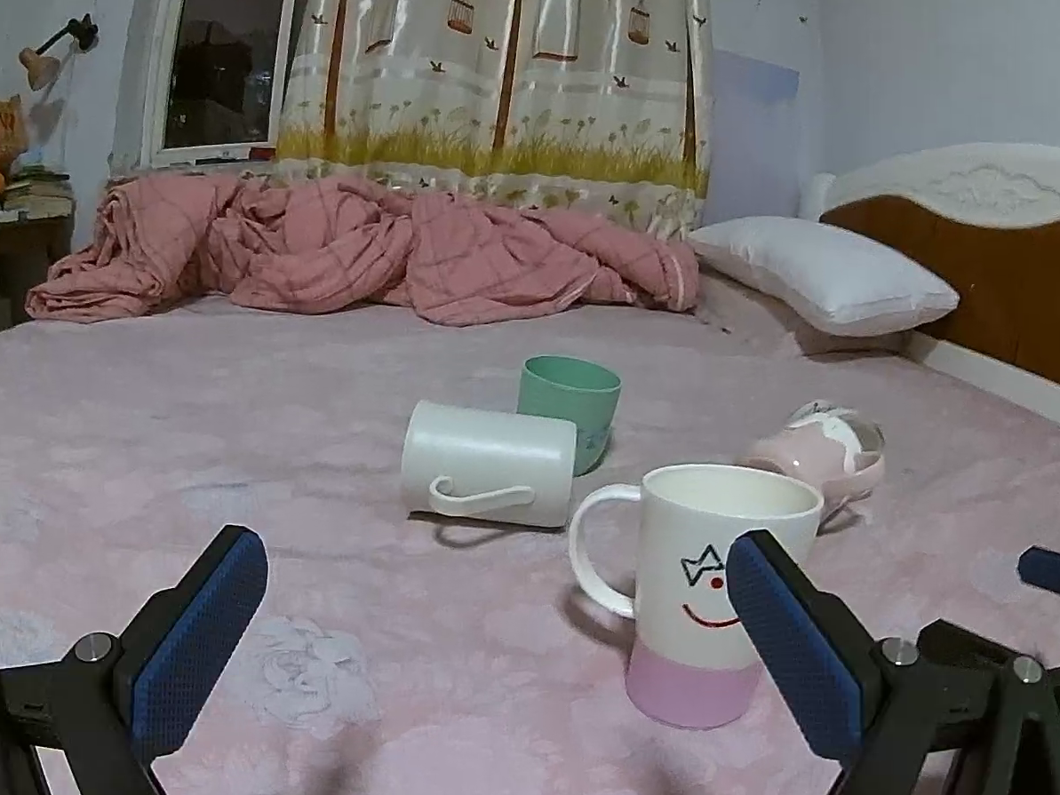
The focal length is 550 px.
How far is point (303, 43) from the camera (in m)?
1.235
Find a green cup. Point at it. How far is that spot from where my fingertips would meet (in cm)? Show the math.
Where the fingertips would meet: pixel (491, 515), depth ≈ 13.1 cm
Green cup: pixel (556, 399), depth ≈ 45.1 cm
Ahead = object depth − fingertip depth = 45.1 − 13.1 = 32.0 cm
Right of the fingertips ≈ 5.3 cm
Down from the fingertips ≈ -1.3 cm
Total distance = √(ahead² + right² + down²) = √(32.0² + 5.3² + (-1.3)²) = 32.5 cm
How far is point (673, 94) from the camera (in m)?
1.286
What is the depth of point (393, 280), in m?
1.162
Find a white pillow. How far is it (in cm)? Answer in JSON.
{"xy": [848, 282], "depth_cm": 85.9}
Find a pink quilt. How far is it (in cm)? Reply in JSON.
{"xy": [334, 242], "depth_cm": 108.2}
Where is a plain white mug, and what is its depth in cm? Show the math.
Location: (467, 463)
Opposite edges: (402, 454), (572, 475)
Apparent size = √((572 − 402)² + (475 − 454)²) = 171 px
Real size ≈ 11.1 cm
Distance from the camera = focal length × real size / apparent size = 550 × 11.1 / 171 = 35.7 cm
